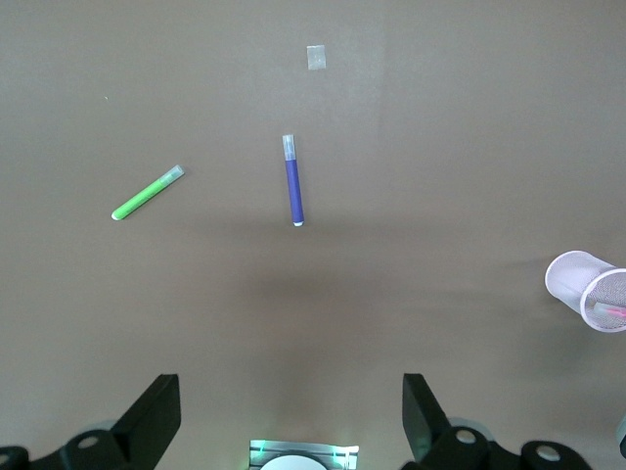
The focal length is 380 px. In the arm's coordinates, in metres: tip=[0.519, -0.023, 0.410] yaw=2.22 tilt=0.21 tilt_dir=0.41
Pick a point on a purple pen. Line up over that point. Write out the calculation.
Purple pen: pixel (288, 139)
Where the gripper would land: (322, 201)
Error right in the image ≈ -0.047 m
Error up in the image ≈ 0.088 m
Image right, in the arm's axes = (cos(yaw), sin(yaw)) = (cos(2.22), sin(2.22)) = (-0.605, 0.797)
Image up, in the arm's axes = (-sin(yaw), cos(yaw)) = (-0.797, -0.605)
Move = error right × image right + error up × image up = -0.047 × (-0.605, 0.797) + 0.088 × (-0.797, -0.605) = (-0.042, -0.091) m
New position = tip + move = (0.519, -0.023) + (-0.042, -0.091) = (0.477, -0.114) m
Length of the move = √((-0.042)² + (-0.091)²) = 0.100 m
Lined up before moving (within 0.02 m)? 0.100 ≥ 0.02, so no
